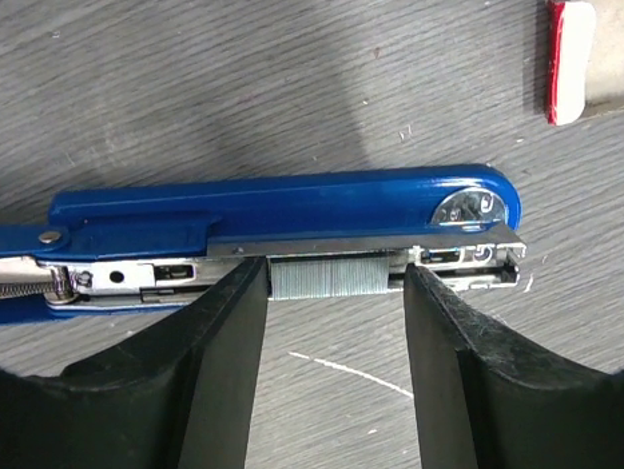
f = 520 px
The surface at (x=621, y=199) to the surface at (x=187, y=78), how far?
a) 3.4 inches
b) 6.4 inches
b
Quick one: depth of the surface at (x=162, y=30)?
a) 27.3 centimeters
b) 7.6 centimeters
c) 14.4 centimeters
c
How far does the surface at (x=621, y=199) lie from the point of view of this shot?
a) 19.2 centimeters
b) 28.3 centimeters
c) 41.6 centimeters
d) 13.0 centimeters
a
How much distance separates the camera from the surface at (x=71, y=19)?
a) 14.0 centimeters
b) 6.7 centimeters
a
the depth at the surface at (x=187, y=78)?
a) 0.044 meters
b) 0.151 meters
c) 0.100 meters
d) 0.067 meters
b
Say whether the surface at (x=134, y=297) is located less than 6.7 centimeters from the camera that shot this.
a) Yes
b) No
b
